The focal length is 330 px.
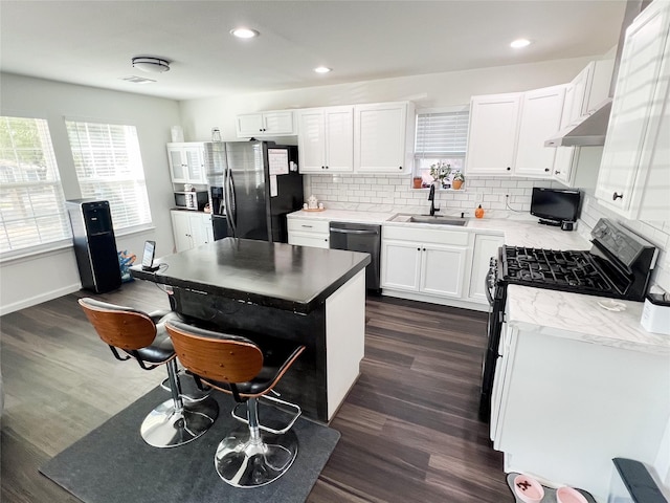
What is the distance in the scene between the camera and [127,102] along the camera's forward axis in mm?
4625

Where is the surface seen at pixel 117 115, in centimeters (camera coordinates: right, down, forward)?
(-299, -186, 454)

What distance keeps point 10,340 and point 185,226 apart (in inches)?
102

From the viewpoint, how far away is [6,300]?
145 inches

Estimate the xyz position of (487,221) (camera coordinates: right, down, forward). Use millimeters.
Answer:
(1669, -327, 3619)

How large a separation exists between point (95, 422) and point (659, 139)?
333cm

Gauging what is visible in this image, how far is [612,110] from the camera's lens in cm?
171

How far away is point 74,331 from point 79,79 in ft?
9.23

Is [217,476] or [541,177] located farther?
[541,177]

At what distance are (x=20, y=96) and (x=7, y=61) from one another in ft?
2.37

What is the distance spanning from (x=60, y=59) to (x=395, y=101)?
332 centimetres

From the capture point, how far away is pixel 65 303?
154 inches

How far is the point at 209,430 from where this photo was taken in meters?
2.05

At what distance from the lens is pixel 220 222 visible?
4.74 meters

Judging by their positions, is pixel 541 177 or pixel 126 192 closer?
pixel 541 177

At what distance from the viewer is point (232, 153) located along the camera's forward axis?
13.8 ft

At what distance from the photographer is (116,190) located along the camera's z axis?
15.4 feet

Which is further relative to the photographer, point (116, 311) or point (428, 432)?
point (428, 432)

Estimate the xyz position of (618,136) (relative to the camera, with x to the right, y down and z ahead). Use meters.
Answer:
(1.37, -0.56, 1.60)

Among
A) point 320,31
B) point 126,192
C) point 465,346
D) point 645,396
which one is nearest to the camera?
point 645,396

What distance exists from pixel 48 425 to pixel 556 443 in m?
2.98

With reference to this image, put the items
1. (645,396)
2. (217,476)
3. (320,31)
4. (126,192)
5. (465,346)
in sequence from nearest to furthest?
(645,396) < (217,476) < (320,31) < (465,346) < (126,192)

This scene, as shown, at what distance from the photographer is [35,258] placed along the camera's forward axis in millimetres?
3854
